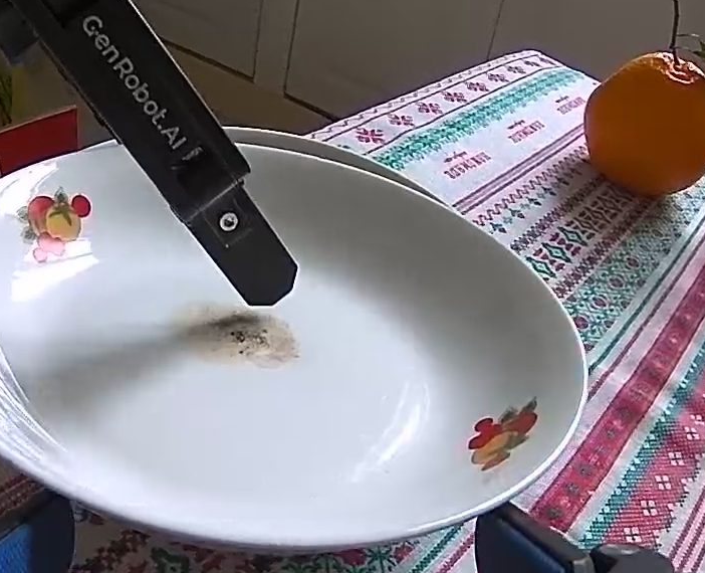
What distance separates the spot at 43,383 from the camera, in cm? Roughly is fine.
The camera sees the spot at 43,383 at a depth of 16 centimeters.
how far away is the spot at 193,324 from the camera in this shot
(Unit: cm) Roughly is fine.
Looking through the camera, the spot at 193,324 is about 19 centimeters away.
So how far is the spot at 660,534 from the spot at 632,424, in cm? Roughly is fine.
Taking depth into account, the spot at 660,534 and the spot at 632,424 are 5 centimeters apart.
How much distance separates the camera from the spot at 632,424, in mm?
The estimated depth of the spot at 632,424 from the camera is 269 millimeters.
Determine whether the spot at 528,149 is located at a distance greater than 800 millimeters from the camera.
No
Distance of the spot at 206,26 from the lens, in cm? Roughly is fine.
From where the picture was taken, the spot at 206,26 is about 144 centimeters away.
